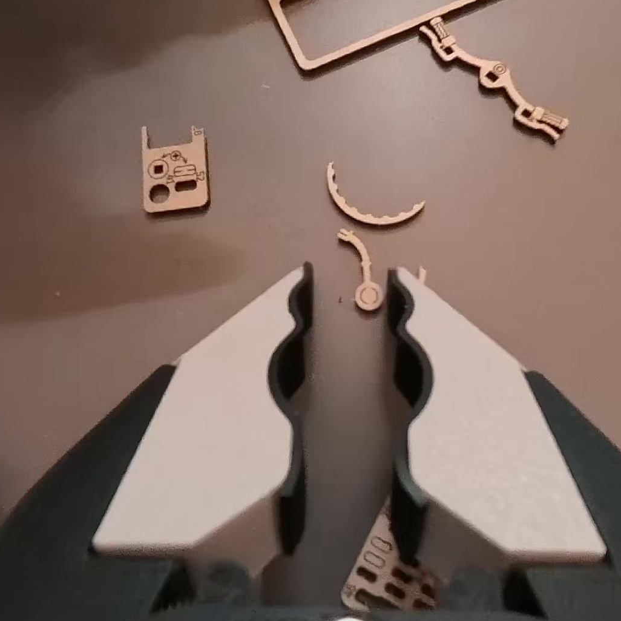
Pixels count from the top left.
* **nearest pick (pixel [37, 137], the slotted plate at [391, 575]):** the slotted plate at [391, 575]
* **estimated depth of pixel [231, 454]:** 3.0 inches
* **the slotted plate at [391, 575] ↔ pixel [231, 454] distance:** 3.4 inches
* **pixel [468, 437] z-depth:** 3.0 inches
